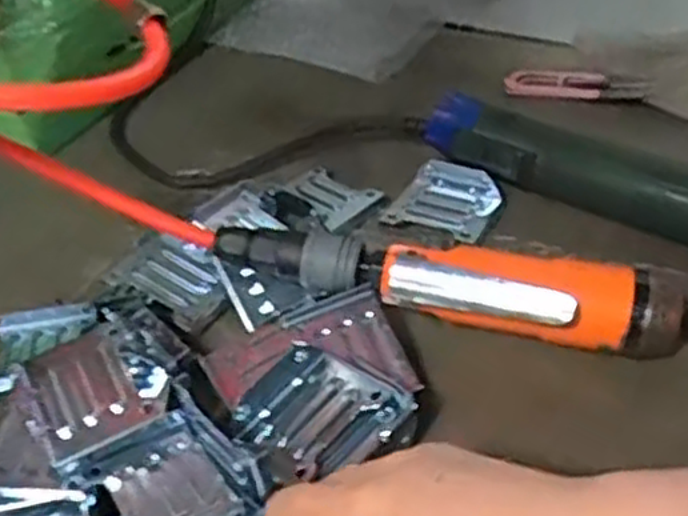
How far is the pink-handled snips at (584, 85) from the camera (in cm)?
59.0
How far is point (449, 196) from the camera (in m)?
0.495
